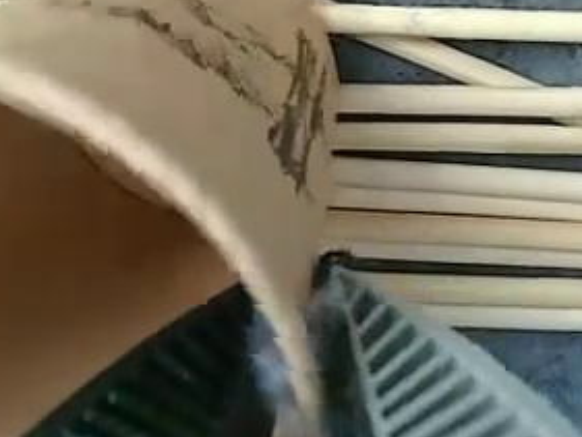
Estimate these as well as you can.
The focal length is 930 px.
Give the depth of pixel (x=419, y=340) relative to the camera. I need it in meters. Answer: About 0.115 m.
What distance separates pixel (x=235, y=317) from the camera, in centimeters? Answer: Around 12.1 cm.
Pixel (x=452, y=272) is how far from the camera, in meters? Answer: Approximately 0.189 m.
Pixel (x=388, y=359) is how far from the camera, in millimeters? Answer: 113 mm.
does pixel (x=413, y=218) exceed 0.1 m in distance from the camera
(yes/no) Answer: Yes.
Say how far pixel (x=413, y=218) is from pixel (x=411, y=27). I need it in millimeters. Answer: They're about 38 mm apart.
